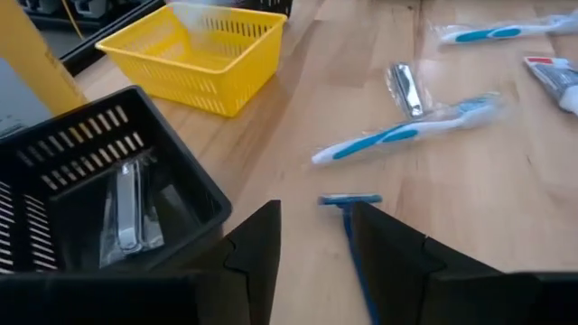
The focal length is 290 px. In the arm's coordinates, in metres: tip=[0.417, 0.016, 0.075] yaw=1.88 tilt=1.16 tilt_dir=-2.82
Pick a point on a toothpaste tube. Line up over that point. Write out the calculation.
Toothpaste tube: pixel (554, 70)
Spot straight below the gripper: (317, 298)
Gap right in the image ≈ 0.227 m
Gap up in the image ≈ 0.182 m
Image right, in the arm's axes = (cos(yaw), sin(yaw)) = (cos(1.88), sin(1.88)) = (-0.304, 0.953)
Image up, in the arm's axes = (-sin(yaw), cos(yaw)) = (-0.953, -0.304)
Move = gap right · image right + gap up · image up = 0.227 · (-0.304, 0.953) + 0.182 · (-0.953, -0.304) = (-0.242, 0.161) m
New position = tip + move = (0.417, 0.016) + (-0.242, 0.161) = (0.175, 0.177) m
Distance to move = √((-0.242)² + 0.161²) = 0.291 m
Already lined up (within 0.02 m)? 0.291 ≥ 0.02, so no
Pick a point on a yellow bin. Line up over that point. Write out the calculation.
Yellow bin: pixel (197, 51)
Spot straight below the gripper: (317, 298)
Gap right in the image ≈ -0.127 m
Gap up in the image ≈ 0.286 m
Image right, in the arm's axes = (cos(yaw), sin(yaw)) = (cos(1.88), sin(1.88)) = (-0.304, 0.953)
Image up, in the arm's axes = (-sin(yaw), cos(yaw)) = (-0.953, -0.304)
Move = gap right · image right + gap up · image up = -0.127 · (-0.304, 0.953) + 0.286 · (-0.953, -0.304) = (-0.234, -0.208) m
New position = tip + move = (0.417, 0.016) + (-0.234, -0.208) = (0.183, -0.192) m
Distance to move = √((-0.234)² + (-0.208)²) = 0.313 m
Already lined up (within 0.02 m)? 0.313 ≥ 0.02, so no
